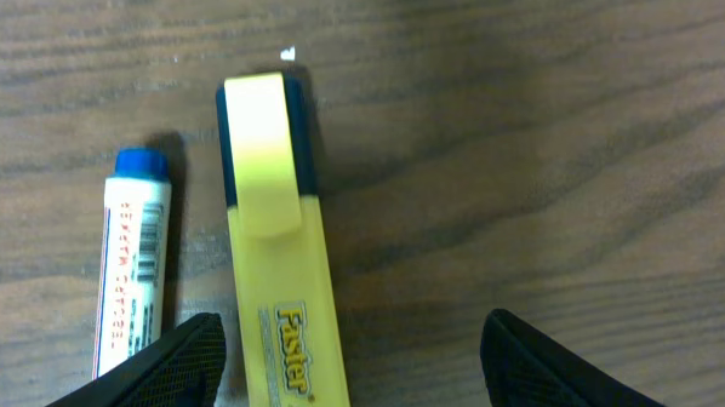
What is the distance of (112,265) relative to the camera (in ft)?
0.314

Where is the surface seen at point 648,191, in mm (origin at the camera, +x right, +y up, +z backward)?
(89, 4, -125)

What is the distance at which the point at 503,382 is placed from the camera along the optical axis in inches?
3.20

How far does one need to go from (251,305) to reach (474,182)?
0.241ft

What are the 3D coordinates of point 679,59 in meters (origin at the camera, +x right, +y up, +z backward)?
(0.103, 0.047, -0.130)

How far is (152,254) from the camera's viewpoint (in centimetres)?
10.0

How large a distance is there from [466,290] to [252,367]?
6.3cm

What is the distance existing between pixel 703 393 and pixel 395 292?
0.316 feet

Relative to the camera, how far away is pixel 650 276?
123 mm

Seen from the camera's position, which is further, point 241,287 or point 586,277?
point 586,277

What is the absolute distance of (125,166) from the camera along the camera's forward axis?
100 millimetres

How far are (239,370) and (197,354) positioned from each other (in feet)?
0.109

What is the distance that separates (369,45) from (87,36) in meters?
0.086

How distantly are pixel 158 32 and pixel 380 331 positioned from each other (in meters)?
0.113

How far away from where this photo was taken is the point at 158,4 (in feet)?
0.387

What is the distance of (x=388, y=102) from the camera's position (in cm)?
12.1

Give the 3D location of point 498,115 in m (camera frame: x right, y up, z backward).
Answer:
(0.042, 0.027, -0.123)

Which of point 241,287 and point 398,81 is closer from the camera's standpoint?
point 241,287

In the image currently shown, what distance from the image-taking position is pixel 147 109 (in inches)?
4.53

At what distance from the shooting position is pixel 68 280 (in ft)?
0.358
